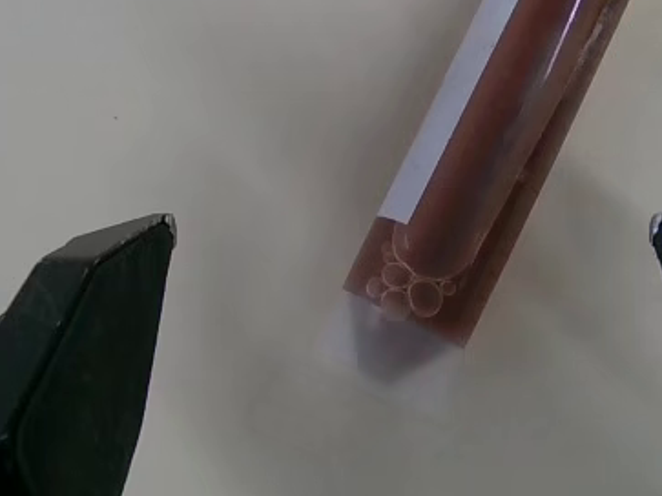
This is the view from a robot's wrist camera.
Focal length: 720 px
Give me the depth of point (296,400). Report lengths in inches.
About 6.1 in.
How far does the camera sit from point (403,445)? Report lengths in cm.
About 14.9 cm.
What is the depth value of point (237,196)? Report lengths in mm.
About 165 mm.
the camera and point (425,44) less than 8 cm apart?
No.
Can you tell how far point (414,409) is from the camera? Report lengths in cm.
About 15.0 cm.
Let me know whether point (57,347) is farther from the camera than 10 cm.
No.
